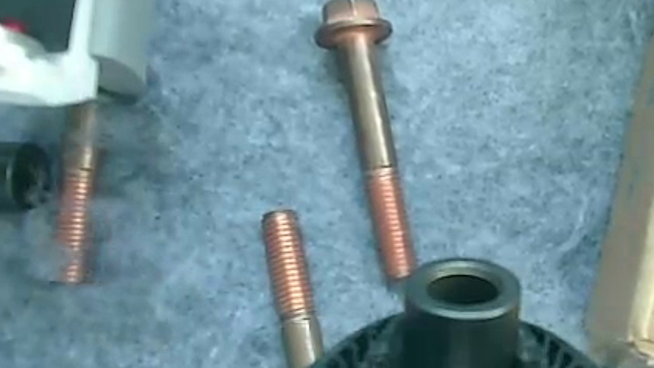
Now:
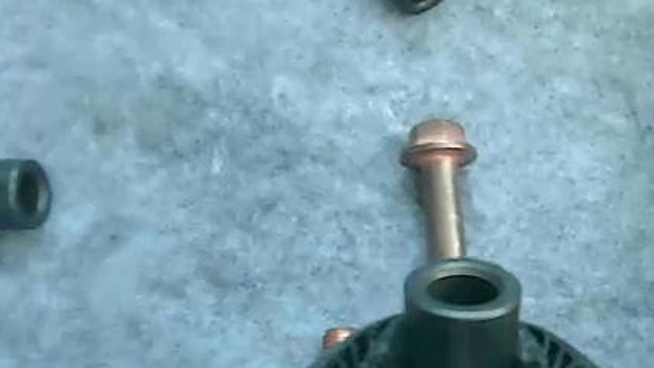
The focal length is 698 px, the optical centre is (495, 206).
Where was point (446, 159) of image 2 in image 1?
[360, 36]
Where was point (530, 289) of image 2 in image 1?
[457, 157]
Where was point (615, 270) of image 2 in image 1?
[540, 131]
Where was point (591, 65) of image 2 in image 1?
out of view
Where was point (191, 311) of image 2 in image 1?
[136, 208]
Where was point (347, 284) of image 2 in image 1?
[280, 169]
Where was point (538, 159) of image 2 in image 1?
[457, 25]
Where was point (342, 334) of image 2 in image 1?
[279, 218]
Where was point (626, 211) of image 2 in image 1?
[549, 71]
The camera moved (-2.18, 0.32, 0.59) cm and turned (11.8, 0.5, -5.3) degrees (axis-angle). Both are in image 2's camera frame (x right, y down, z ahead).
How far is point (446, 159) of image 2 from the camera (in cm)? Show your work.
In image 1: (360, 36)
Lens distortion: small
Corrected for the turn = (360, 36) rotated by (-11.8, -0.5, 5.3) degrees = (367, 171)
Disparity in x = 367 − 446 = -79 px
Pixels from centre = 367 − 495 = -128 px
Depth = (focal length × move right − pixels from centre × move ahead) ÷ disparity = (698 × (-2.18) − (-128) × 0.59) ÷ (-79) = (-1521.64 − (-75.52)) ÷ (-79) = -1446.12 ÷ (-79) = 18.3 cm
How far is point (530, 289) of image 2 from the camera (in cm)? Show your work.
In image 1: (457, 157)
Lens distortion: small
Corrected for the turn = (457, 157) rotated by (-11.8, -0.5, 5.3) degrees = (449, 298)
Disparity in x = 449 − 530 = -81 px
Pixels from centre = 449 − 495 = -46 px
Depth = (focal length × move right − pixels from centre × move ahead) ÷ disparity = (698 × (-2.18) − (-46) × 0.59) ÷ (-81) = (-1521.64 − (-27.14)) ÷ (-81) = -1494.5 ÷ (-81) = 18.5 cm
